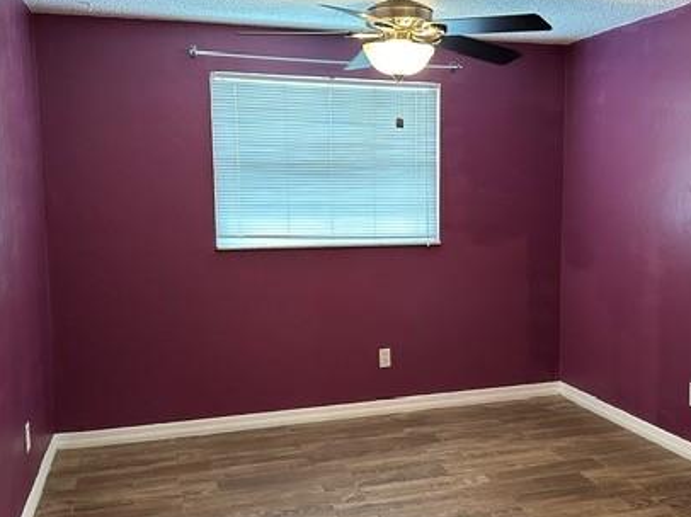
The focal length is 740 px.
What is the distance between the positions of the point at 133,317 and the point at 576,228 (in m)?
2.68

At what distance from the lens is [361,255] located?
4.41 metres

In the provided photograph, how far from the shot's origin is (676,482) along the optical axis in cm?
335

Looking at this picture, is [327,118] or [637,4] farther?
[327,118]

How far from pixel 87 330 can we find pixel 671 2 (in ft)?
11.3

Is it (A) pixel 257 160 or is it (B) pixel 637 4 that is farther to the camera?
(A) pixel 257 160

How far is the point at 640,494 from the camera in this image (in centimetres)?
324

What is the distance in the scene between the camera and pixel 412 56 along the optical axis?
2.79 meters

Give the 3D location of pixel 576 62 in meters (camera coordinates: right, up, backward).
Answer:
(1.44, 1.23, -4.52)

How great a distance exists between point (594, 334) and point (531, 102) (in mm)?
1498

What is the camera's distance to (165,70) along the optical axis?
4043mm

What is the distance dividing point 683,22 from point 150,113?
279 cm

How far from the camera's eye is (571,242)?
463 cm

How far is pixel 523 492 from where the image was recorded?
3290mm

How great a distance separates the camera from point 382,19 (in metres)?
2.73

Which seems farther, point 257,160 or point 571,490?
point 257,160

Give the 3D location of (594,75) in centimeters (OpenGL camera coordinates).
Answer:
(150, 110, -434)

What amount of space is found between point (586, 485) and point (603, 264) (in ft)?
4.80

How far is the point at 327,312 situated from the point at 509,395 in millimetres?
1341

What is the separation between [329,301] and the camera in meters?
4.38

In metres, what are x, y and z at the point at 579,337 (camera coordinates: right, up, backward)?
(1.48, -0.50, -4.59)
